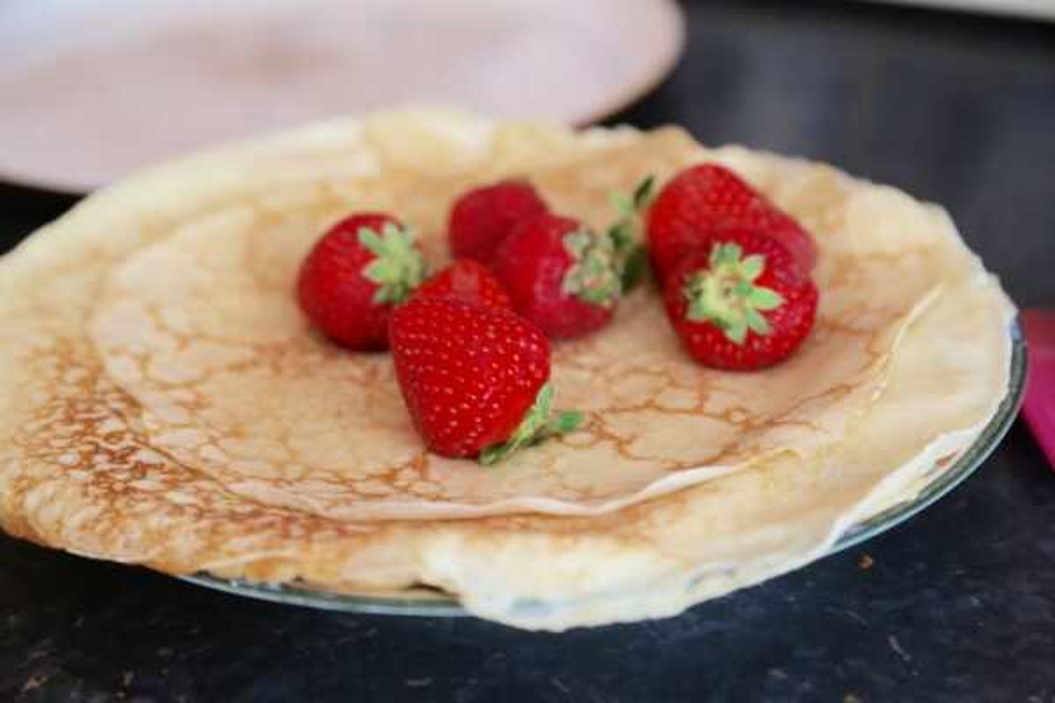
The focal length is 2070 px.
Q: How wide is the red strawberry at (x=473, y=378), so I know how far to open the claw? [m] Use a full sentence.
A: Edge to edge, the red strawberry at (x=473, y=378) spans 0.033 m.
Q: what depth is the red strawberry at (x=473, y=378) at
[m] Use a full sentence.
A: From the viewpoint of this photo, the red strawberry at (x=473, y=378) is 0.431 m away.
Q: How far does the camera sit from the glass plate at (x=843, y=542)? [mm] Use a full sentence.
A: In this image, the depth of the glass plate at (x=843, y=542) is roughly 410 mm.
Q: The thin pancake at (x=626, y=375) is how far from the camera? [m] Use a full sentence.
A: Seen from the camera, the thin pancake at (x=626, y=375) lies at a depth of 0.478 m.
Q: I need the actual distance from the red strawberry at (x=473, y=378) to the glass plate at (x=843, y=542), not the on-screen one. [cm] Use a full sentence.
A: The 3D distance between the red strawberry at (x=473, y=378) and the glass plate at (x=843, y=542) comes to 8.3 cm.
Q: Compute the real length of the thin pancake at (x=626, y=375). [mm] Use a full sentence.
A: In the real world, the longest dimension of the thin pancake at (x=626, y=375) is about 188 mm.
